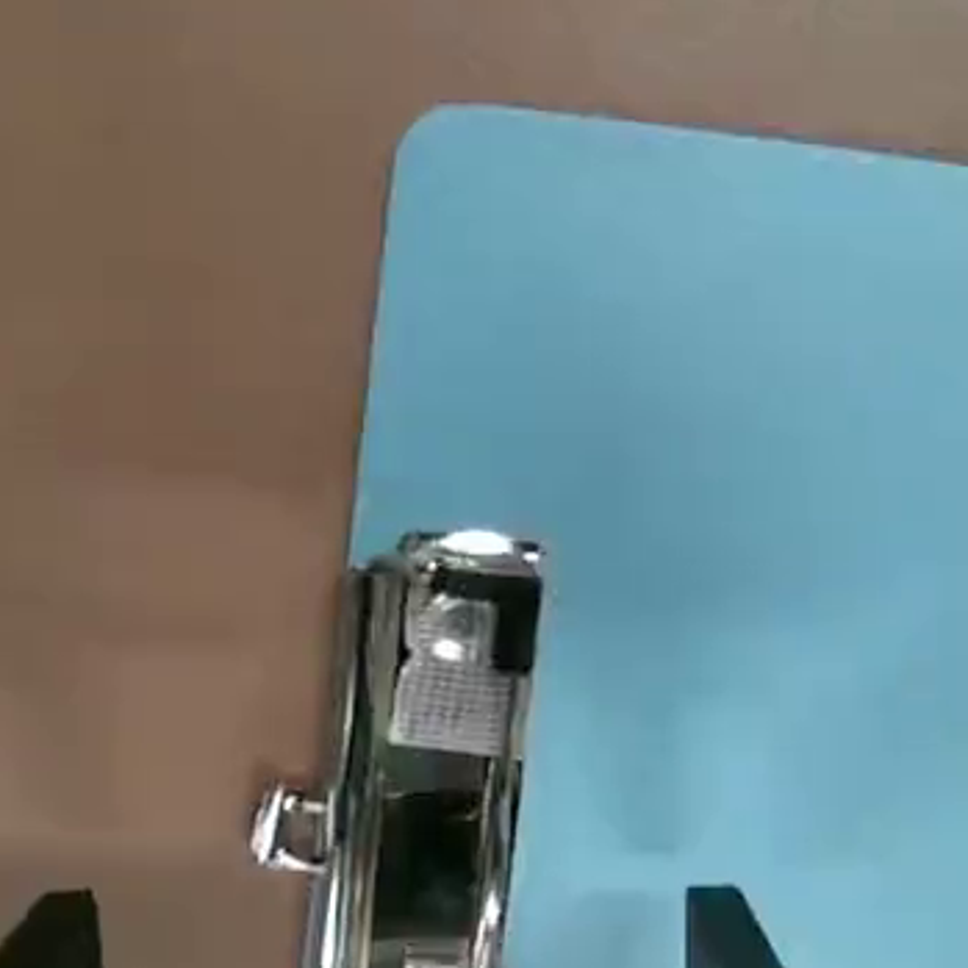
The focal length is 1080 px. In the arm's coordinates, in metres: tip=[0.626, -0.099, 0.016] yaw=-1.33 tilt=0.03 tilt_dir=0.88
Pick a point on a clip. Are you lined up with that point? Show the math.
Clip: pixel (431, 839)
Spot straight below the gripper: (402, 902)
Error right in the picture ≈ 0.004 m
Error up in the picture ≈ 0.009 m
Picture right, in the arm's axes = (cos(yaw), sin(yaw)) = (cos(-1.33), sin(-1.33)) = (0.238, -0.971)
Picture up, in the arm's axes = (-sin(yaw), cos(yaw)) = (0.971, 0.238)
Move = error right · picture right + error up · picture up = 0.004 · (0.238, -0.971) + 0.009 · (0.971, 0.238) = (0.010, -0.002) m
Target = tip + move = (0.626, -0.099) + (0.010, -0.002) = (0.636, -0.101) m
Distance to move = √(0.010² + (-0.002)²) = 0.010 m
Lined up (within 0.02 m)? 0.010 < 0.02, so yes
